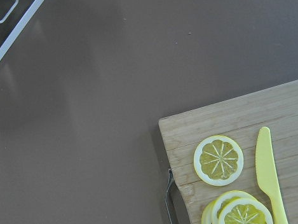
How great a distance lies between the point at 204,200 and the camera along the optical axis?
1.117 feet

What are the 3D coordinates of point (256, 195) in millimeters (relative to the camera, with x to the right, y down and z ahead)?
(123, 95, 339)

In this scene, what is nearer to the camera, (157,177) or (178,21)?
(157,177)

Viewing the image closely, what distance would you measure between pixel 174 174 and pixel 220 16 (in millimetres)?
219

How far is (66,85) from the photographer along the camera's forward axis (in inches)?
15.58

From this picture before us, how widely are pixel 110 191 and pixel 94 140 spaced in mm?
67

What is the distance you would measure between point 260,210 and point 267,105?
4.87 inches

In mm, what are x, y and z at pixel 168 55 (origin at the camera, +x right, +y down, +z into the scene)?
(25, -75, 397)

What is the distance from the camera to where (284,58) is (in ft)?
1.273

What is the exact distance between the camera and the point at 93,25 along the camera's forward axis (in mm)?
413

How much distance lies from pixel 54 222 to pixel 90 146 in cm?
10.4

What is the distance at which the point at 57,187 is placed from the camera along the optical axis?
0.367 metres

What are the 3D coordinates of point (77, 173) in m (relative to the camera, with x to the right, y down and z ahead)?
(-0.091, 0.078, 0.369)

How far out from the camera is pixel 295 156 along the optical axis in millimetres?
347

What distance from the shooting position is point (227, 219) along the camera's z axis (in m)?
0.321

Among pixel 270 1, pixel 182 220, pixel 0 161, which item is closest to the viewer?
pixel 182 220

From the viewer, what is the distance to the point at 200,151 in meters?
0.349

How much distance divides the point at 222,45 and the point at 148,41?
0.318ft

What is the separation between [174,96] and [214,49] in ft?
0.269

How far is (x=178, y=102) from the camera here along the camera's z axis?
1.255ft

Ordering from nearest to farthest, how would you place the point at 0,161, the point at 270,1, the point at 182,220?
the point at 182,220, the point at 0,161, the point at 270,1

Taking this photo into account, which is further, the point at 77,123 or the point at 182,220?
the point at 77,123

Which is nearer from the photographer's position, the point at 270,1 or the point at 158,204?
the point at 158,204
